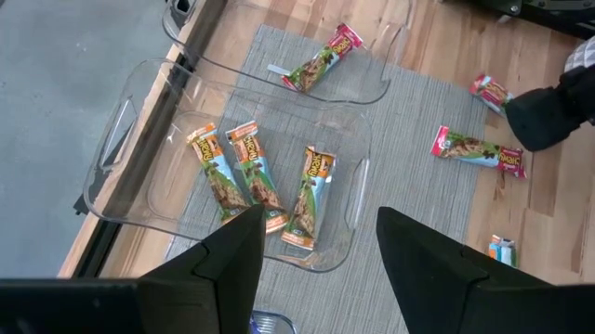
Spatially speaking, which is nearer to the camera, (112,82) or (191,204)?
(191,204)

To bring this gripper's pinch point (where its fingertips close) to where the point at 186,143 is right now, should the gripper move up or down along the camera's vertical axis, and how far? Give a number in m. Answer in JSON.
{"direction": "up", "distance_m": 0.054}

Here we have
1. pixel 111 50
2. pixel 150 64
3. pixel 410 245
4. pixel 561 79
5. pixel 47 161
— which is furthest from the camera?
pixel 111 50

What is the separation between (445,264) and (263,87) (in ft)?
1.27

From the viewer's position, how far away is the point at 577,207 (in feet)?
1.39

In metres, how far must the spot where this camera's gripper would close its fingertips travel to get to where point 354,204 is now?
0.29

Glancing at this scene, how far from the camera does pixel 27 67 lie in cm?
125.6

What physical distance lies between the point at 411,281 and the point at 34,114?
1.60 meters

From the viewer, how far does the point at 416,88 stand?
1.452ft

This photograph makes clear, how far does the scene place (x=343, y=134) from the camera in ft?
1.36

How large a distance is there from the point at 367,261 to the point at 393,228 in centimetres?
31.0

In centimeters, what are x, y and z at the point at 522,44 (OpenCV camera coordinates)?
(35.8, -20.4, 47.9)

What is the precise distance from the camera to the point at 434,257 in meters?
0.07

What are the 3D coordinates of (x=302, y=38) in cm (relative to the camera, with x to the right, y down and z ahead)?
(0.4, -19.6, 44.5)

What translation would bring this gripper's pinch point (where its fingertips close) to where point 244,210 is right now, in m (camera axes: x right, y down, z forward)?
(-0.079, 0.030, 0.262)

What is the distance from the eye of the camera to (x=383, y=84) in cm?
43.9

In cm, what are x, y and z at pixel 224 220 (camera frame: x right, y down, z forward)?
(-9.3, 6.2, 37.2)

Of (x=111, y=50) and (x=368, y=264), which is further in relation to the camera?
(x=111, y=50)

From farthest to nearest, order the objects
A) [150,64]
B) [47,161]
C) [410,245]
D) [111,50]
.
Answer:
[111,50] → [47,161] → [150,64] → [410,245]

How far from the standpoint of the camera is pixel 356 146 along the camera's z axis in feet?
1.36

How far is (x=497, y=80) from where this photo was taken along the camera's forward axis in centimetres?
46.0

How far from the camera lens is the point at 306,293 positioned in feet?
1.20

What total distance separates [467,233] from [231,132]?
0.34 meters

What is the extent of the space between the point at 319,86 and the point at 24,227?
4.254ft

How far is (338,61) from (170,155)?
270mm

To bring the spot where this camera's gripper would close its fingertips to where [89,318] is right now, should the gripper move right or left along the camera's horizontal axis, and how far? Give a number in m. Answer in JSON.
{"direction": "left", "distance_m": 0.035}
